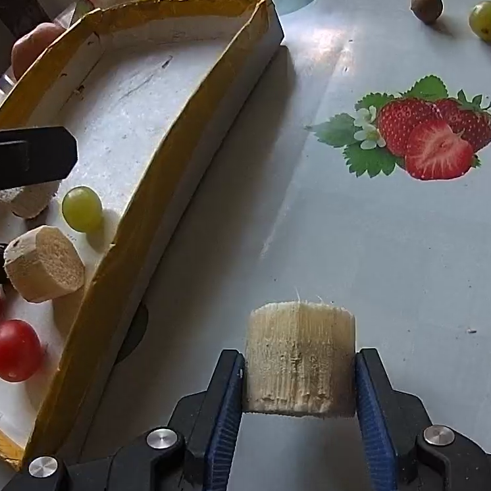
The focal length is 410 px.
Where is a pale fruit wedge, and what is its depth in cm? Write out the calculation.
Position in the image: (298, 345)
Opposite edges: (299, 414), (302, 302)
Span in pixels = √((302 − 299)² + (414 − 302)²) = 112 px
Physical span ≈ 3.1 cm
Depth = focal length × physical span / span in pixels = 410 × 3.1 / 112 = 11.3 cm
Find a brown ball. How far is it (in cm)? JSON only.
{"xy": [426, 4], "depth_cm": 20.8}
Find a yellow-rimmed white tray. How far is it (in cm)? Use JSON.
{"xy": [148, 81], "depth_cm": 26.0}
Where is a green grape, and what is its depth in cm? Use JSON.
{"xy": [82, 209], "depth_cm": 19.5}
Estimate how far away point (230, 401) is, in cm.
9.5
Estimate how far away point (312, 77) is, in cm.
22.3
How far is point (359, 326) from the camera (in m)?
0.152
